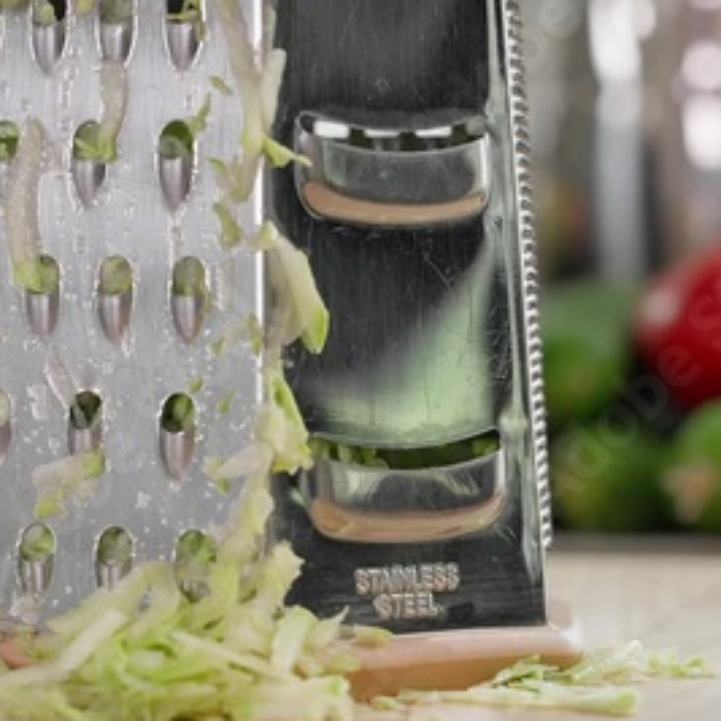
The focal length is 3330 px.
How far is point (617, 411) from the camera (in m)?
0.983
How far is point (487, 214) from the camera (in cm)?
67.8
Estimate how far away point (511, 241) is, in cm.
67.9
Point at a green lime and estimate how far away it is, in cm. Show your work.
Pixel: (587, 346)
Endpoints: (571, 422), (595, 282)
Apparent size = √((595 − 571)² + (422 − 282)²) = 142 px
Actual size ≈ 4.2 cm
Distance = focal length × actual size ÷ apparent size = 3330 × 4.2 ÷ 142 = 98.5 cm
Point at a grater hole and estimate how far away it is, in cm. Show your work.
Pixel: (176, 163)
Endpoints: (174, 209), (179, 120)
Apparent size = √((179 − 174)² + (209 − 120)²) = 89 px
Actual size ≈ 1.8 cm
Distance = focal length × actual size ÷ apparent size = 3330 × 1.8 ÷ 89 = 67.3 cm
